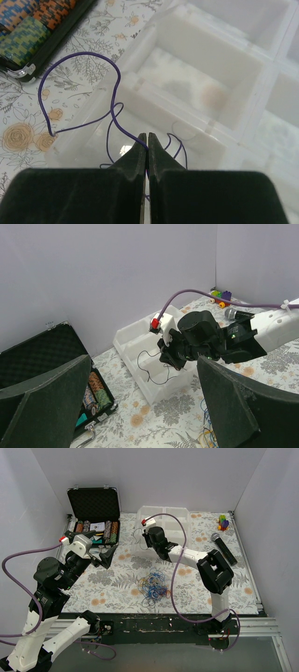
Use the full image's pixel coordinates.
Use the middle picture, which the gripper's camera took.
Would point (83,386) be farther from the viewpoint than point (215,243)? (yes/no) No
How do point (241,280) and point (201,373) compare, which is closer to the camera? point (201,373)
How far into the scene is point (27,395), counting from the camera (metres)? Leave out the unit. 0.07
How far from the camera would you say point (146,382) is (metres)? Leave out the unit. 0.65
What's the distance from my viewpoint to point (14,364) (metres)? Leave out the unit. 0.61
